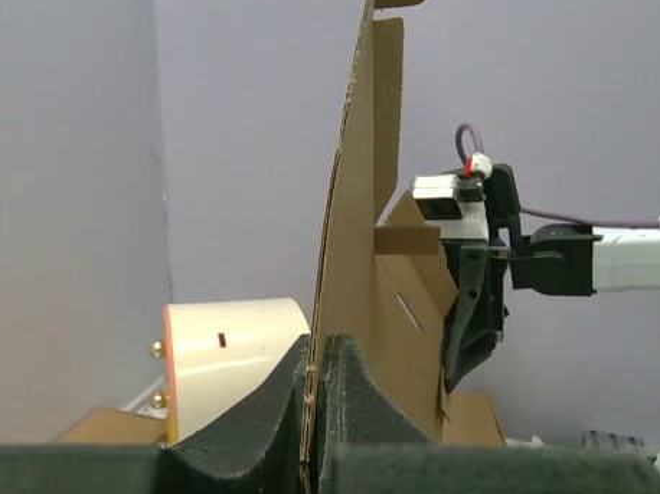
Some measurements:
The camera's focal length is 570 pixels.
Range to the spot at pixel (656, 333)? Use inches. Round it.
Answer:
32 in
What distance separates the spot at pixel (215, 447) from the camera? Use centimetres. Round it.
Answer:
8 cm
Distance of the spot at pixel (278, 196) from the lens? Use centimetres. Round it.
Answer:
94 cm
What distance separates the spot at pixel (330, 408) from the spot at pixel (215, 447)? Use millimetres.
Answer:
23 mm
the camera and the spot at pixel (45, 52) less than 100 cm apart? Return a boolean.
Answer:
true
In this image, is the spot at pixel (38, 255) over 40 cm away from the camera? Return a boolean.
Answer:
true
